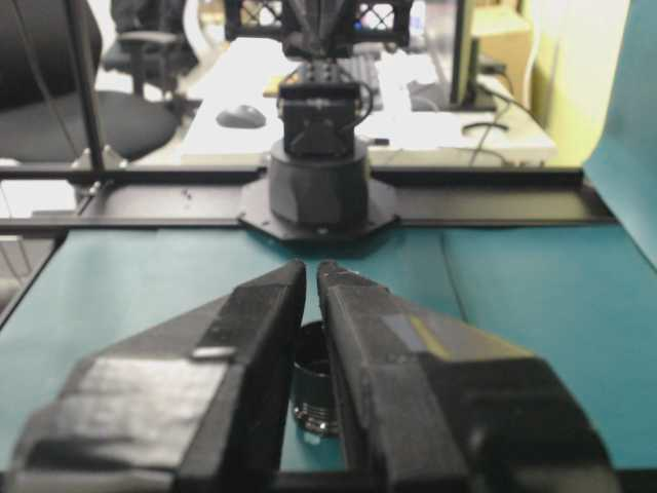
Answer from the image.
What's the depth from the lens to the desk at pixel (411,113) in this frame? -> 1450 mm
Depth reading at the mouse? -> 1336 mm
